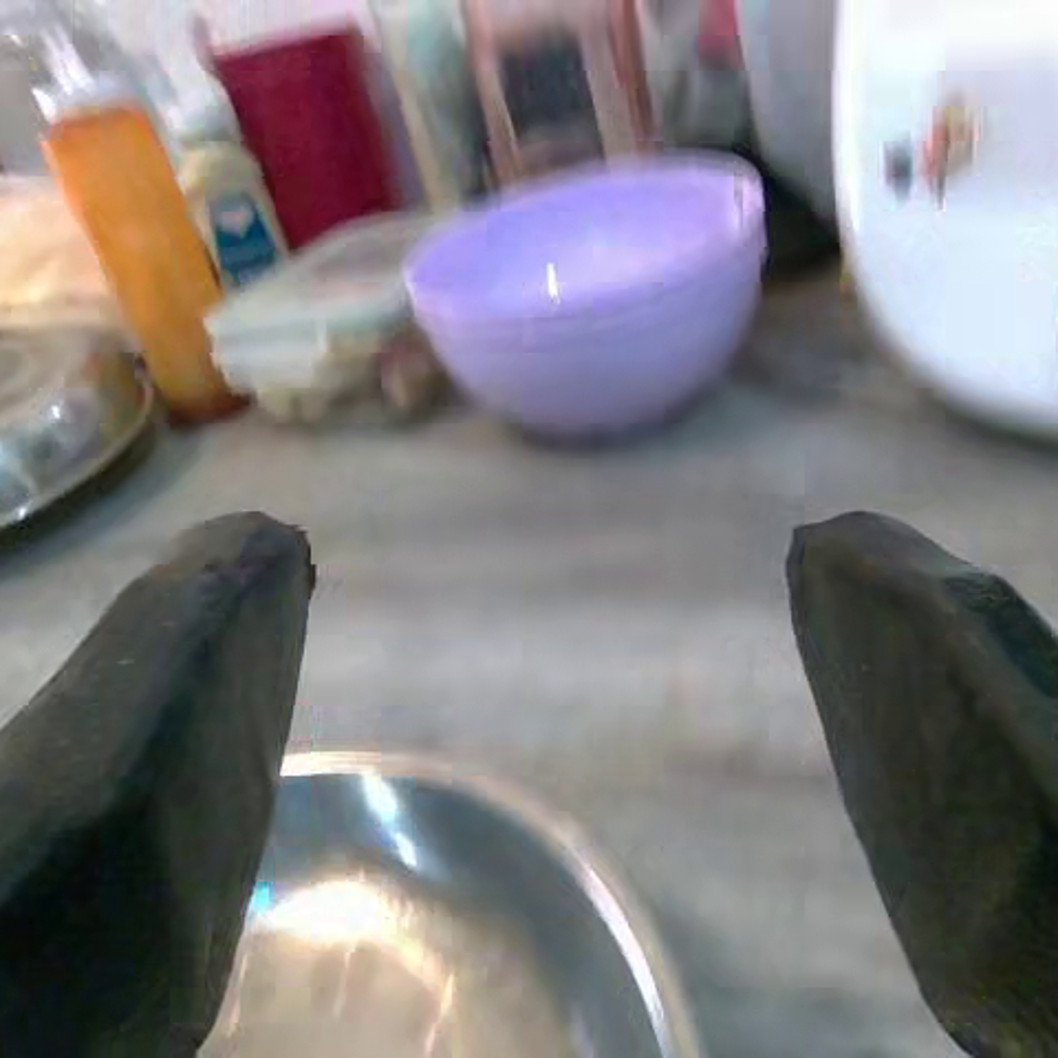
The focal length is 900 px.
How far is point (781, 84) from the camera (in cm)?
43.2
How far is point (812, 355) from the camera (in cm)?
35.6
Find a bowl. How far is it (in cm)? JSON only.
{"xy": [589, 243], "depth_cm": 36.7}
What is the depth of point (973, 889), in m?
0.066
